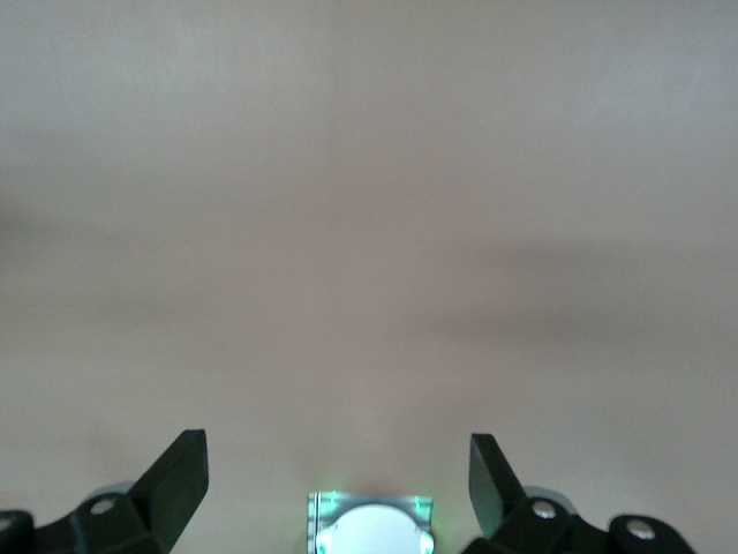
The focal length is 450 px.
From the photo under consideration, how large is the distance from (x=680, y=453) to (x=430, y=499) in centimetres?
38.4

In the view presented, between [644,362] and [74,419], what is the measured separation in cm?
82.3

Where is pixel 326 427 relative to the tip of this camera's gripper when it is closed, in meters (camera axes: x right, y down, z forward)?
(-0.055, 0.158, 0.490)

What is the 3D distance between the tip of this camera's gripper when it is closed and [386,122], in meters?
0.428

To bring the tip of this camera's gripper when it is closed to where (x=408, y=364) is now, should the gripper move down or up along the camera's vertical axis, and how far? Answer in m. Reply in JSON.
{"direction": "down", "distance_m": 0.058}

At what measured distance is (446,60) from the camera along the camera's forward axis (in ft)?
1.626

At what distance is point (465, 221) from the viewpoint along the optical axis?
55.4cm

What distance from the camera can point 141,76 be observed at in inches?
19.73

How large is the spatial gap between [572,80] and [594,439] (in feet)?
1.640

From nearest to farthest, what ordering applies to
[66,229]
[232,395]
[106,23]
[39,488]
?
[106,23] < [66,229] < [232,395] < [39,488]

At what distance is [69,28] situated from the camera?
1.594 feet

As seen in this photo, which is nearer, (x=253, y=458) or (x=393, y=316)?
(x=393, y=316)

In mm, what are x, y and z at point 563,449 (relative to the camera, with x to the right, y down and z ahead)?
(287, 256, 665)

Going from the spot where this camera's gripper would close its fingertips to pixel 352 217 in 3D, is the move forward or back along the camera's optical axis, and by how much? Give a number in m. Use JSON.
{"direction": "forward", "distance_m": 0.390}

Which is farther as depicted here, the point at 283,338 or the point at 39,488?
the point at 39,488

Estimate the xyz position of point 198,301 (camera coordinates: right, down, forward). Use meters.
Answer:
(-0.229, 0.030, 0.590)

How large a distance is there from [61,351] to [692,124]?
0.858 meters

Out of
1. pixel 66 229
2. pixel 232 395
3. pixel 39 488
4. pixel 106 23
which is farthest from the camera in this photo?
pixel 39 488

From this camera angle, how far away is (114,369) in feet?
2.043

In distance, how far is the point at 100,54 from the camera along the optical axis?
1.621 feet

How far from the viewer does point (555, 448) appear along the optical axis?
664 mm

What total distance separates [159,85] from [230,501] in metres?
0.604

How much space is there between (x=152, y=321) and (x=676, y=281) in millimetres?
696

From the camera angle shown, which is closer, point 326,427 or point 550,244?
point 550,244

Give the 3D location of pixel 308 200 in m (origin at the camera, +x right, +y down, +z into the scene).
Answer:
(-0.078, -0.096, 0.547)

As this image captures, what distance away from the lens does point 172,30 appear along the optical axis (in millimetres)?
486

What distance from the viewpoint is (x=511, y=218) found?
1.815 feet
